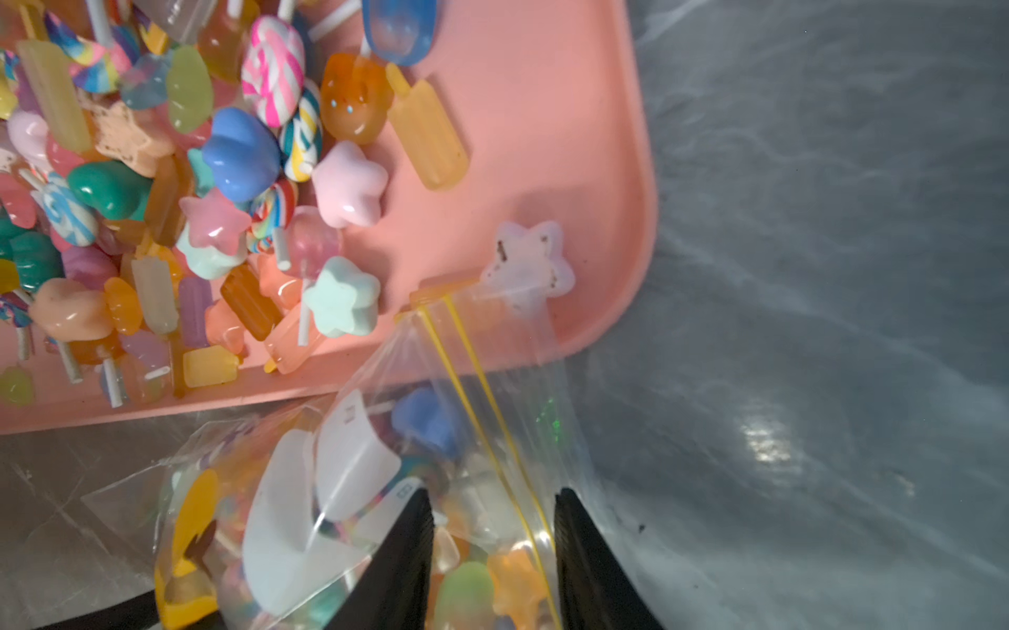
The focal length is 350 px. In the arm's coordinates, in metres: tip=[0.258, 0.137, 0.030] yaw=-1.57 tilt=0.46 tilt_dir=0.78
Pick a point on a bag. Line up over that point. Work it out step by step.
Bag: at (382, 479)
Spot straight below the gripper: (515, 468)
Offset right in the image ≈ -0.022 m
Offset up in the image ≈ 0.014 m (measured parallel to the ground, though from here the point appears below the landing spot)
Image right, in the arm's axes = (cos(yaw), sin(yaw)) = (cos(-1.57), sin(-1.57)) = (0.001, -1.000)
Image up, in the arm's axes = (-sin(yaw), cos(yaw)) = (1.000, 0.001)
Move = offset right * image right + offset up * image up = -0.022 * (0.001, -1.000) + 0.014 * (1.000, 0.001) = (0.014, 0.022) m
Goal = tip + move = (0.258, 0.137) + (0.014, 0.022) = (0.272, 0.159) m
Distance to move = sqrt(0.014^2 + 0.022^2) = 0.026 m
Lined up before the move (within 0.02 m)? 0.026 >= 0.02, so no
